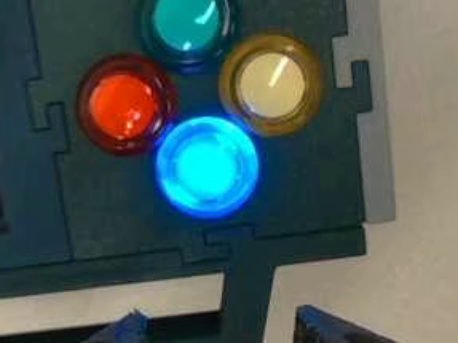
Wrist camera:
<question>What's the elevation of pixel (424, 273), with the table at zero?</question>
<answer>0.0 inches</answer>
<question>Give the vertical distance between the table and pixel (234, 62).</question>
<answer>3.6 inches</answer>
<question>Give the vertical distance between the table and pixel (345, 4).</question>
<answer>3.4 inches</answer>
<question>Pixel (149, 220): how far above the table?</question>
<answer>3.5 inches</answer>
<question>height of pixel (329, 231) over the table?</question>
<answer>3.4 inches</answer>
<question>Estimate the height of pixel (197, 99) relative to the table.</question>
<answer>3.4 inches</answer>
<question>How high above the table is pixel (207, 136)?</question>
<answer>3.7 inches</answer>
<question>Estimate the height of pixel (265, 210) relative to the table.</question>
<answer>3.5 inches</answer>
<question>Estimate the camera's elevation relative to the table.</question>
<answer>12.6 inches</answer>
